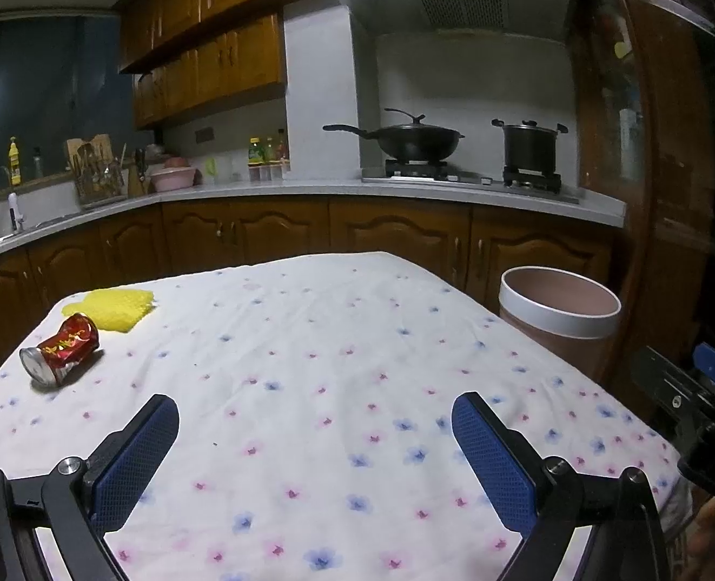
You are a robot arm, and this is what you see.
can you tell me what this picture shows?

a robot gripper over a table with a flowered cloth, with a crushed red can and a yellow cloth or sponge on it, in a kitchen with pots on the stove behind.

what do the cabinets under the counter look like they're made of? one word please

wood

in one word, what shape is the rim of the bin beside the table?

round

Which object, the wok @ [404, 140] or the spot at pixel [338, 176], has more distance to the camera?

Of the wok @ [404, 140] and the spot at pixel [338, 176], the more distant from the viewpoint is the spot at pixel [338, 176].

